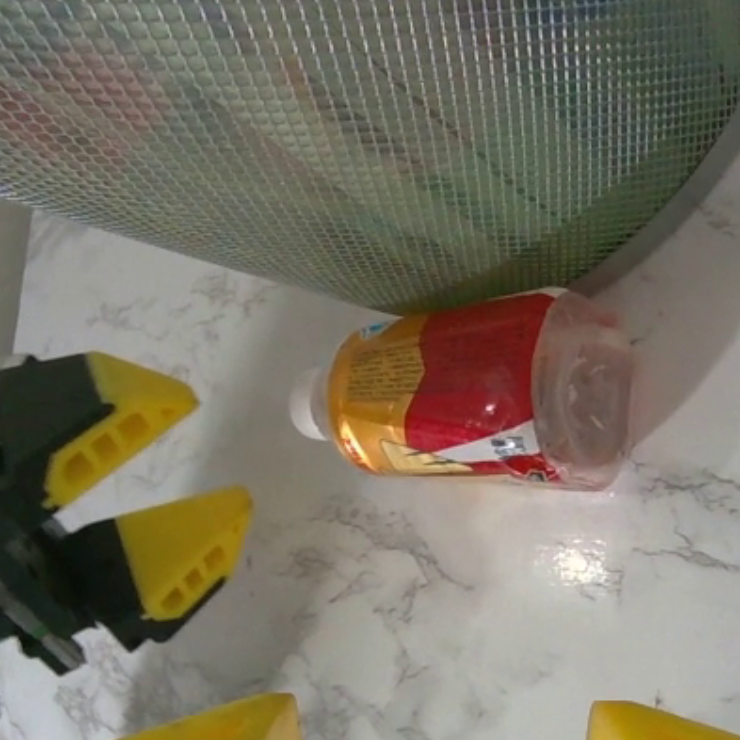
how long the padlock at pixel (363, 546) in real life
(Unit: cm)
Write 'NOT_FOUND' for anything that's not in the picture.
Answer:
NOT_FOUND
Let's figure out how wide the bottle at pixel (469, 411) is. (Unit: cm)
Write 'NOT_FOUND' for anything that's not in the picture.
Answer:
approximately 5.2 centimetres
